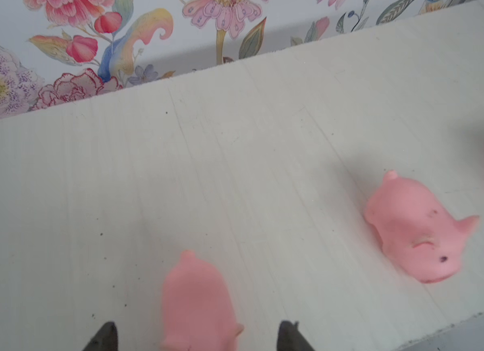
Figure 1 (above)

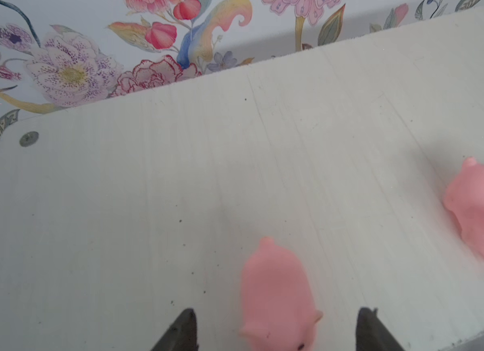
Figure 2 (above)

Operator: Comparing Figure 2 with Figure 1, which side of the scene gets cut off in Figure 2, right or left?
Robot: right
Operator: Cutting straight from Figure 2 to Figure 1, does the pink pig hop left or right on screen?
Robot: left
